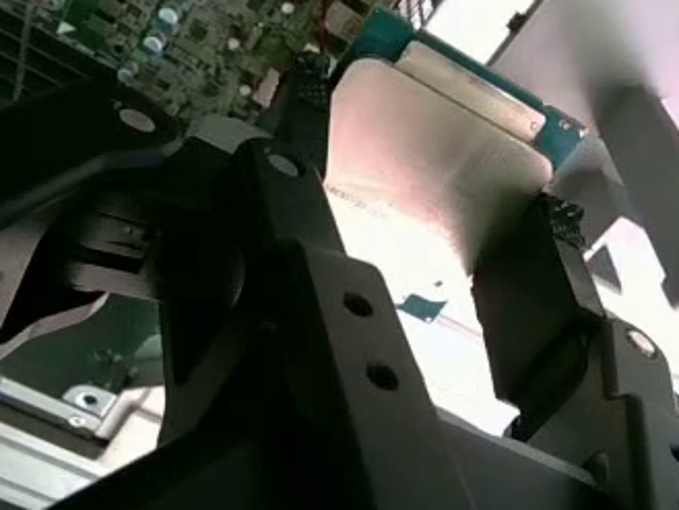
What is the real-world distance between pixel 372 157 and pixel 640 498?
3.03 inches

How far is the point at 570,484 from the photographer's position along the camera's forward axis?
0.088 meters

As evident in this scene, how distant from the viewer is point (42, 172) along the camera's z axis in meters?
0.090

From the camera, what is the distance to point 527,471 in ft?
0.282

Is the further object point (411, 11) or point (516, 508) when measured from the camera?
point (411, 11)

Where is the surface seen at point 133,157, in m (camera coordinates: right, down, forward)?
(-0.025, -0.012, 0.100)

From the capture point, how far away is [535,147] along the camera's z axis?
142 millimetres

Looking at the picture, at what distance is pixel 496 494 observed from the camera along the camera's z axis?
81mm

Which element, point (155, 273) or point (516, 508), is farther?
point (155, 273)

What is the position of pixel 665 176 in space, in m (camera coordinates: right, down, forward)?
(0.130, -0.031, 0.322)

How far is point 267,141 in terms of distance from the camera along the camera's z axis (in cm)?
11.2

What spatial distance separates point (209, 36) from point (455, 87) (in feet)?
0.777

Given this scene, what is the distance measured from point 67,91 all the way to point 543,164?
0.081 metres

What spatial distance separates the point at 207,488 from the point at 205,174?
51 mm

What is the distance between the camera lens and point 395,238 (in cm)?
15.2

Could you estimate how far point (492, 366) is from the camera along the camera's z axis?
0.140 m

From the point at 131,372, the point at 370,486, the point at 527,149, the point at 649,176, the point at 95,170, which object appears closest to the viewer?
the point at 370,486

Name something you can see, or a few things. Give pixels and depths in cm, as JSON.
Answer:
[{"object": "cpu", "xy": [434, 162], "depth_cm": 14.3}]
